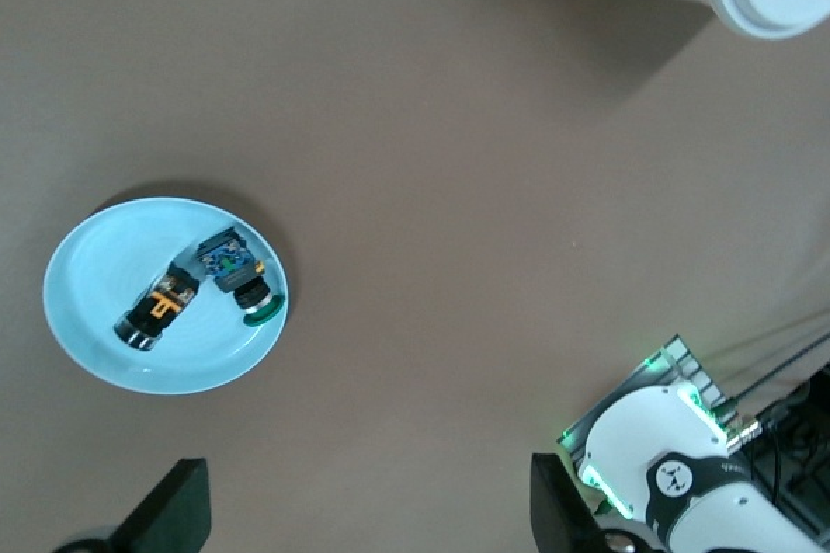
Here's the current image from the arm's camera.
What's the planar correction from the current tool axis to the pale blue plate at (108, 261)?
228 mm to the left and 37 mm up
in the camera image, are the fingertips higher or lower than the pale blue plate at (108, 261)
lower
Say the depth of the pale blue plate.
around 431 mm
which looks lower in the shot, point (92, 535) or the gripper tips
point (92, 535)
